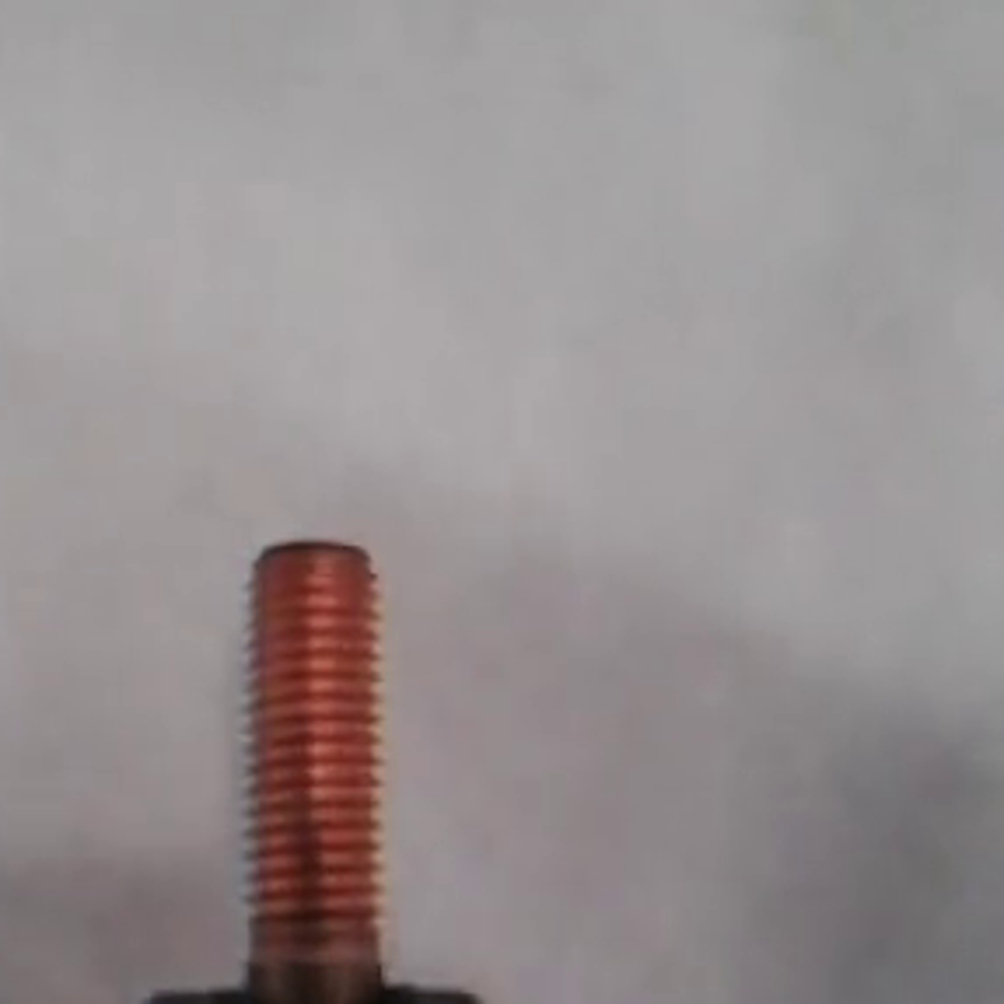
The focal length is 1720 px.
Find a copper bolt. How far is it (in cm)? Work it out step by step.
Location: (316, 753)
Endpoints: (313, 543), (313, 967)
Apparent size = 967 - 543 = 424 px
Actual size ≈ 2.7 cm
Depth = focal length × actual size / apparent size = 1720 × 2.7 / 424 = 11.0 cm
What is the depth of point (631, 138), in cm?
13.4
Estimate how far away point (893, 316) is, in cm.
13.2
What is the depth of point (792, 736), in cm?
13.7
